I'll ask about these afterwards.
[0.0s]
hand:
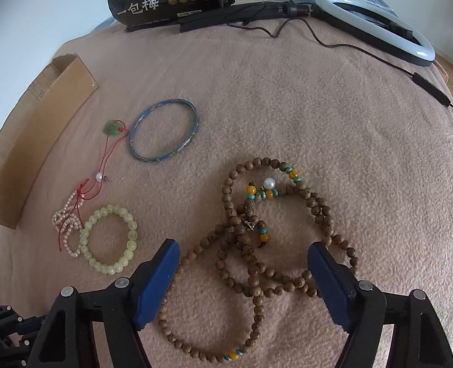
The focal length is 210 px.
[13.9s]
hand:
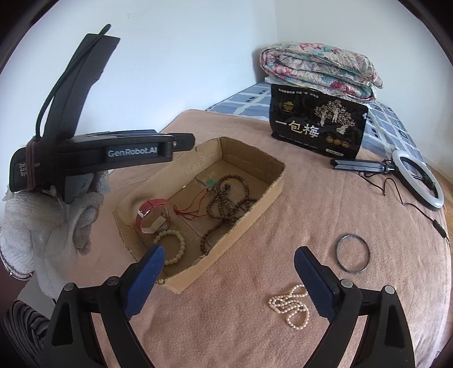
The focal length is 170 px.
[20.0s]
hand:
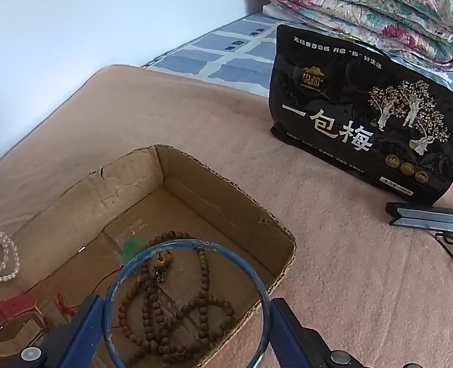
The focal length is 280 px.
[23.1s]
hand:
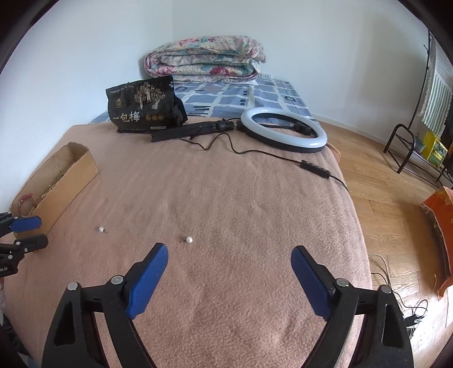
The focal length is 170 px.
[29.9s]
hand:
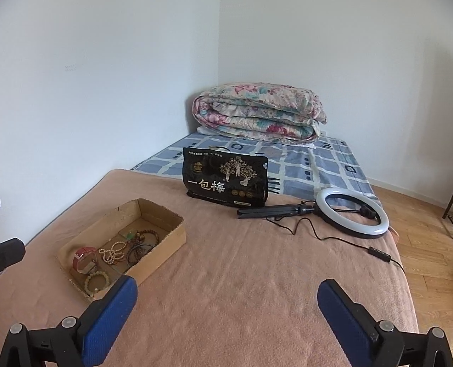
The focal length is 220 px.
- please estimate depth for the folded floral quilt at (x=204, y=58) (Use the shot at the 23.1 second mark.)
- It's roughly 780 millimeters from the lens.
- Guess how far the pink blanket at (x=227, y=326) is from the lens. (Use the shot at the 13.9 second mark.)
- It's about 178 millimeters away.
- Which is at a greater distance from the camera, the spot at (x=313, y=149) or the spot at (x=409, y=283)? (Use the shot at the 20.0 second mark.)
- The spot at (x=313, y=149), by depth.
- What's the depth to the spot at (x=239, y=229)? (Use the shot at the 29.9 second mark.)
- Close to 517 millimeters.
